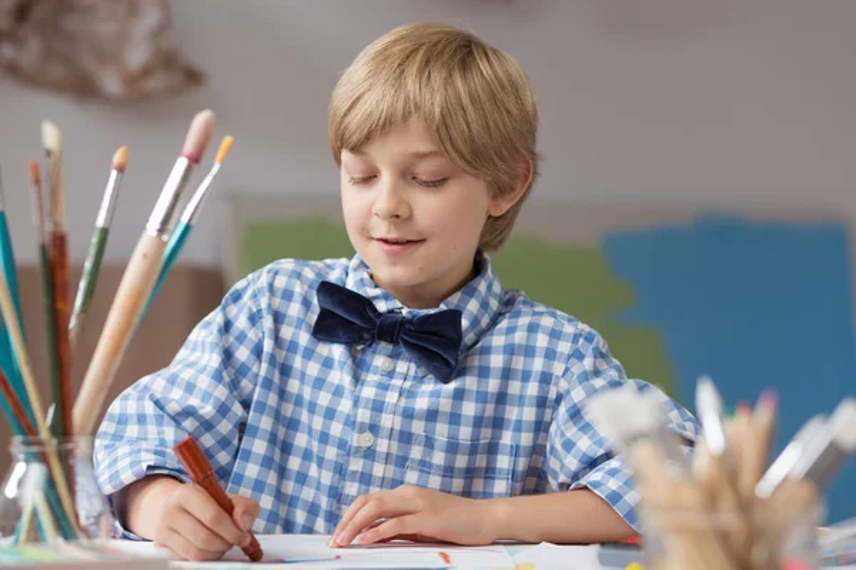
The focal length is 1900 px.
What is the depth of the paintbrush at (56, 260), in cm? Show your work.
Edge pixels: (51, 122), (66, 437)
True size parallel to the image plane ≈ 16.6 cm
Size in pixels = sqrt((66 - 51)^2 + (437 - 122)^2) = 315 px
Depth = focal length * true size / size in pixels = 1900 * 16.6 / 315 = 100.1 cm
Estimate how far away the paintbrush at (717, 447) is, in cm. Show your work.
Edge pixels: (709, 377), (741, 511)
True size parallel to the image plane ≈ 5.8 cm
Size in pixels = sqrt((741 - 709)^2 + (511 - 377)^2) = 138 px
Depth = focal length * true size / size in pixels = 1900 * 5.8 / 138 = 79.9 cm
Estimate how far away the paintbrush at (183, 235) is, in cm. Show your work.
Edge pixels: (231, 136), (142, 316)
True size parallel to the image plane ≈ 11.1 cm
Size in pixels = sqrt((231 - 142)^2 + (316 - 136)^2) = 201 px
Depth = focal length * true size / size in pixels = 1900 * 11.1 / 201 = 104.9 cm
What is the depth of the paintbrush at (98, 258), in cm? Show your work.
Edge pixels: (124, 145), (71, 344)
True size parallel to the image plane ≈ 11.2 cm
Size in pixels = sqrt((124 - 71)^2 + (344 - 145)^2) = 206 px
Depth = focal length * true size / size in pixels = 1900 * 11.2 / 206 = 103.3 cm
